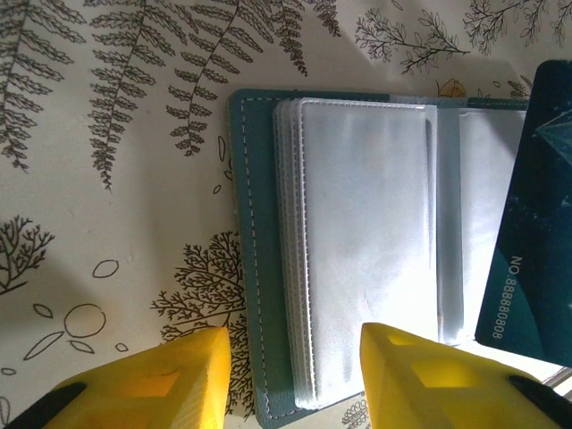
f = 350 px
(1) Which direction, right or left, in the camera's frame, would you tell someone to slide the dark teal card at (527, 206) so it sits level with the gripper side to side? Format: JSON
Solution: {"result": "left"}
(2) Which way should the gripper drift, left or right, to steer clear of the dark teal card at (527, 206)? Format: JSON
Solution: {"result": "left"}
